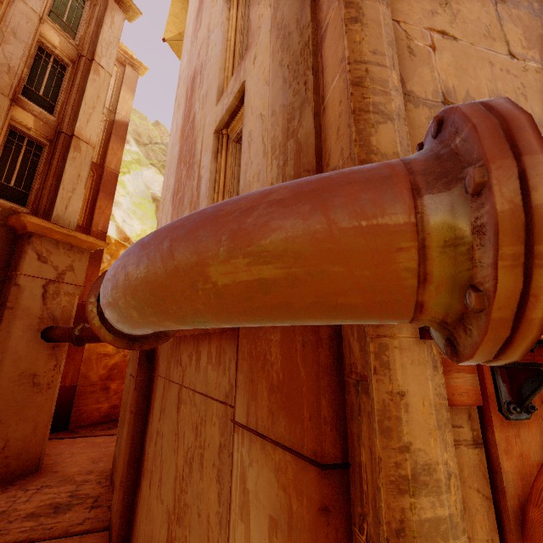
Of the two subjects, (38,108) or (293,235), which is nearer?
(293,235)

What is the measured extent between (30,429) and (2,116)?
9.78 meters

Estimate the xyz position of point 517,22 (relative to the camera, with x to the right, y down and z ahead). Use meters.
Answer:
(2.14, -2.17, 2.36)

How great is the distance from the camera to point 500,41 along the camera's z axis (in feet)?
7.25

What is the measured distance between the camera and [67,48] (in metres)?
10.9

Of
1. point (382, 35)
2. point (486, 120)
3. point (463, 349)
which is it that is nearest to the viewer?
point (486, 120)

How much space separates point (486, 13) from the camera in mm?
2279

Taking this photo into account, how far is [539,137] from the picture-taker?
52 centimetres

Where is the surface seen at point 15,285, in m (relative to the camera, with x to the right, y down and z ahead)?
(-7.75, 0.42, 8.23)

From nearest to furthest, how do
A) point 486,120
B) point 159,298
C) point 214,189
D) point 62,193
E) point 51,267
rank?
point 486,120, point 159,298, point 214,189, point 51,267, point 62,193

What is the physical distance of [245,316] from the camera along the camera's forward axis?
93 cm

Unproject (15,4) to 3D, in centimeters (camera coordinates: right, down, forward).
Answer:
(-878, -916, 932)

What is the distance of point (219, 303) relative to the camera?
92 centimetres

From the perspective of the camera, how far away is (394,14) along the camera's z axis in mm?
1974

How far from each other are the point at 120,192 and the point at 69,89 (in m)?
11.2

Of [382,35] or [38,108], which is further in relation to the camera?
[38,108]

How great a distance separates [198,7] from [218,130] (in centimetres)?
845

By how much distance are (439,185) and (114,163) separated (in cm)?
1892

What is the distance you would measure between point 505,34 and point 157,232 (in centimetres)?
322

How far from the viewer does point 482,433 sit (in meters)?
1.25

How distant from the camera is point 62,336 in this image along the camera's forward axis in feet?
27.3

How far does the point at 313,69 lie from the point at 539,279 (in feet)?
7.95
